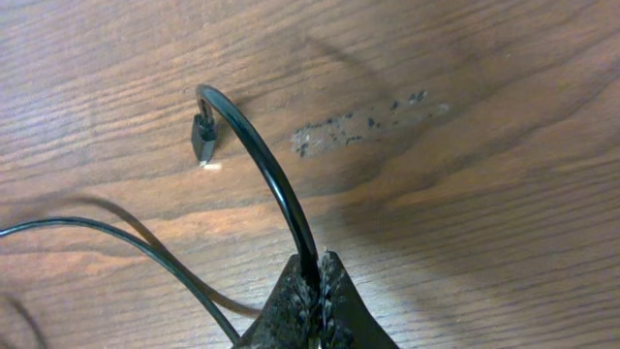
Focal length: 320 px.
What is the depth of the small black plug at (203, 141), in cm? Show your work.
Physical size ≈ 2.7 cm
Edges: (201, 166), (205, 120)
Size in the image = √((205 − 201)² + (166 − 120)²) = 46 px
Depth = focal length × physical size ÷ size in the image = 320 × 2.7 ÷ 46 = 18.8 cm
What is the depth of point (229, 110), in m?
0.098
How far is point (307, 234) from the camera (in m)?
0.088
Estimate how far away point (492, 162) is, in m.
0.149
